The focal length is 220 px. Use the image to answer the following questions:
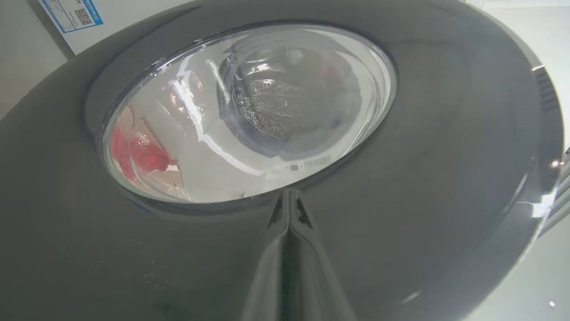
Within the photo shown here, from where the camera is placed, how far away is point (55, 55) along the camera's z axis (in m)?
0.387

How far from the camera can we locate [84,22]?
1.160 feet

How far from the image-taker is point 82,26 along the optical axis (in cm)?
35.9

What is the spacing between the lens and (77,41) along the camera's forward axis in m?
0.373
